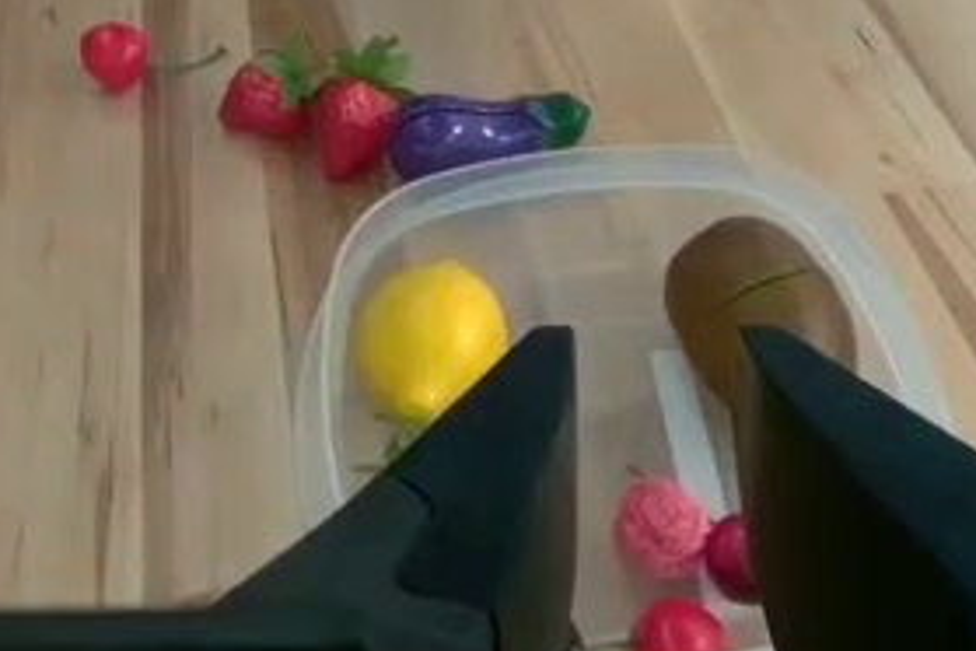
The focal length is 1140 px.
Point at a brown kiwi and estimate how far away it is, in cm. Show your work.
Location: (746, 278)
Endpoints: (683, 347), (827, 275)
Apparent size = √((827 − 683)² + (347 − 275)²) = 161 px
True size ≈ 4.8 cm
Depth = focal length × true size / apparent size = 1140 × 4.8 / 161 = 34.0 cm
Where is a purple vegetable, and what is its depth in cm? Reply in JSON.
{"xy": [453, 127], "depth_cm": 40.6}
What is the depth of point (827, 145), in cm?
44.8
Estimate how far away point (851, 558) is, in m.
0.074
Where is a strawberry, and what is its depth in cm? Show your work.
Location: (358, 99)
Endpoints: (345, 179), (368, 44)
Apparent size = √((368 − 345)² + (179 − 44)²) = 137 px
True size ≈ 5.2 cm
Depth = focal length × true size / apparent size = 1140 × 5.2 / 137 = 43.3 cm
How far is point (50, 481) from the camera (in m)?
0.332
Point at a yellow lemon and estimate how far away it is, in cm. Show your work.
Location: (428, 327)
Endpoints: (372, 390), (481, 281)
Apparent size = √((481 − 372)² + (390 − 281)²) = 154 px
True size ≈ 4.5 cm
Depth = focal length × true size / apparent size = 1140 × 4.5 / 154 = 33.3 cm
